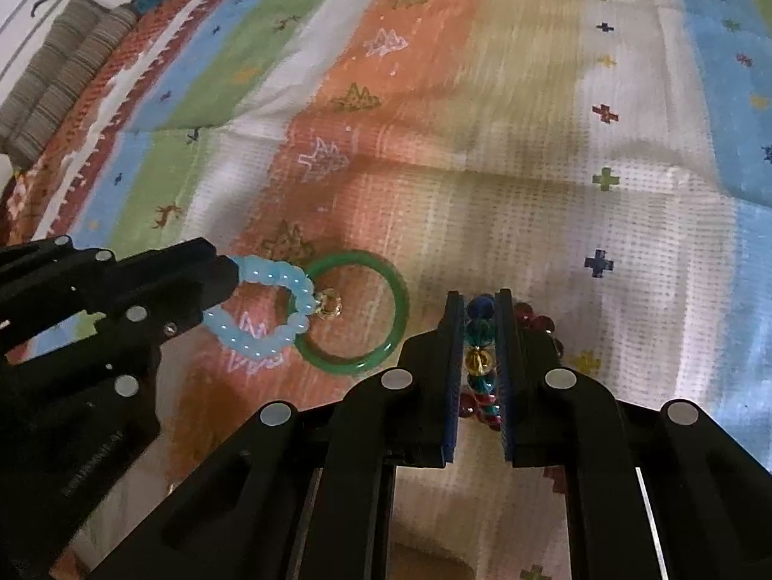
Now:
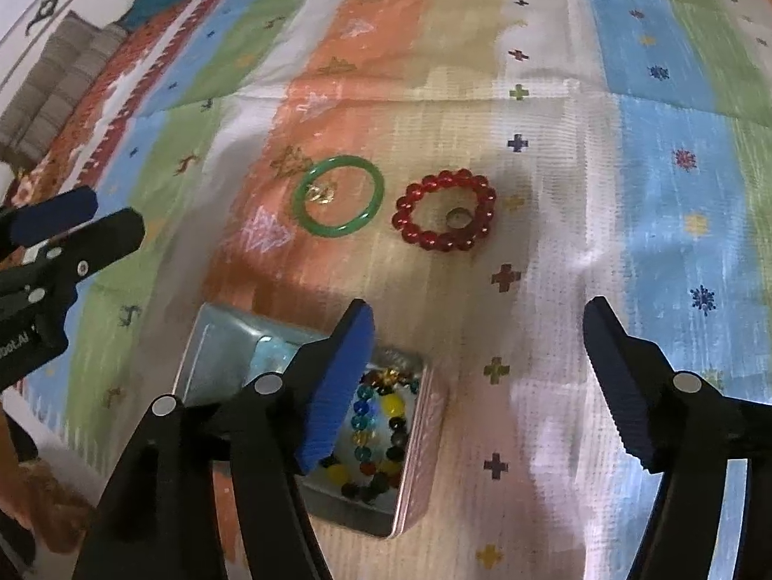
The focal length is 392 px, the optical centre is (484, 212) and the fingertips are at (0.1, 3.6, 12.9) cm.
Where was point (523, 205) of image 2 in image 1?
[598, 369]
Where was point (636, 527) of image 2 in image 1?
out of view
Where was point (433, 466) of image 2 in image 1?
out of view
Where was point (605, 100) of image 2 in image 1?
[721, 209]
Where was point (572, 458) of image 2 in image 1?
out of view
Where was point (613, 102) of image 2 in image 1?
[730, 213]
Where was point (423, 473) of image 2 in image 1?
out of view
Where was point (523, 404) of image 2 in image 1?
out of view
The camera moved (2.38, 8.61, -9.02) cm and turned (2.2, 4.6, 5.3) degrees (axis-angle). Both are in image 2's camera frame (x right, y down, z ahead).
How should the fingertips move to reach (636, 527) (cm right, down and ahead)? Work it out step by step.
In image 1: out of view, so can't triangulate
Depth by eye ≈ 15.9 cm
Right of the camera ≈ 8.8 cm
Down from the camera ≈ 18.3 cm
From the fingertips = (right, down, depth) - fingertips = (8.8, 18.3, 15.9) - (0.1, 3.6, 12.9) = (8.7, 14.7, 3.0) cm
Between the fingers? no
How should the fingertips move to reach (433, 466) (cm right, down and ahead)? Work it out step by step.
In image 1: out of view, so can't triangulate
Depth by eye ≈ 18.0 cm
Right of the camera ≈ -2.8 cm
Down from the camera ≈ 13.9 cm
From the fingertips = (right, down, depth) - fingertips = (-2.8, 13.9, 18.0) - (0.1, 3.6, 12.9) = (-2.9, 10.3, 5.1) cm
Between the fingers? no
